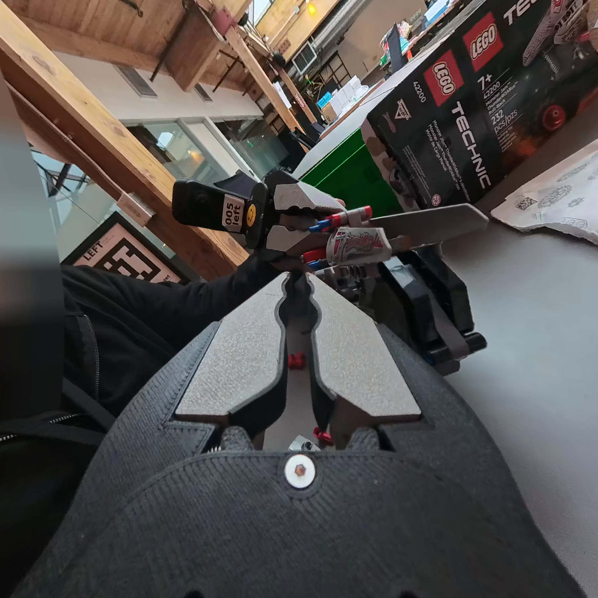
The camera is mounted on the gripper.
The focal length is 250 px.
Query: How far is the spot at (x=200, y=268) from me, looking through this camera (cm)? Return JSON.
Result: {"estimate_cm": 114.3}
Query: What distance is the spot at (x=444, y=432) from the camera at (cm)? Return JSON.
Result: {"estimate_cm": 6.1}
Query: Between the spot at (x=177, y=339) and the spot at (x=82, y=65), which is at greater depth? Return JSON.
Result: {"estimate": "spot at (x=82, y=65)"}
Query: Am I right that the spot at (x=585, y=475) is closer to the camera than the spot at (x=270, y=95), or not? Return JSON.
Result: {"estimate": true}
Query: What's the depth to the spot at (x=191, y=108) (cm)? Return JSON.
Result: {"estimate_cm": 452.2}
